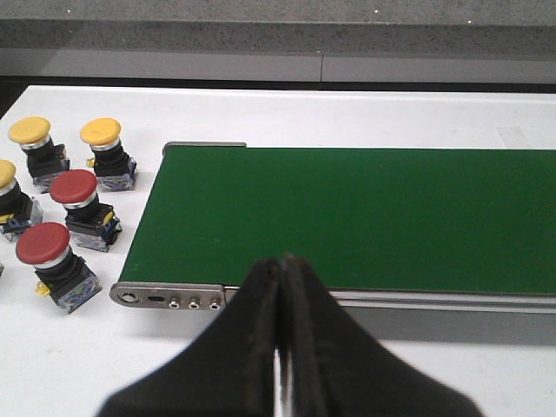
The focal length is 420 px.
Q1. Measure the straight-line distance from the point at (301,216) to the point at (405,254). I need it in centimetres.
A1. 8.4 centimetres

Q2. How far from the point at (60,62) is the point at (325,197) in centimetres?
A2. 44.5 centimetres

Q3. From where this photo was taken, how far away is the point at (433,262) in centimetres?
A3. 30.8 centimetres

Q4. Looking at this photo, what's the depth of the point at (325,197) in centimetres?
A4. 35.6 centimetres

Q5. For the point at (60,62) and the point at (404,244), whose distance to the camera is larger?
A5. The point at (60,62)

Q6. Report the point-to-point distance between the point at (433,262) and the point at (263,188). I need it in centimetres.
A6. 14.7 centimetres

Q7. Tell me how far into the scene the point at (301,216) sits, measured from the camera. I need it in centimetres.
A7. 34.1 centimetres

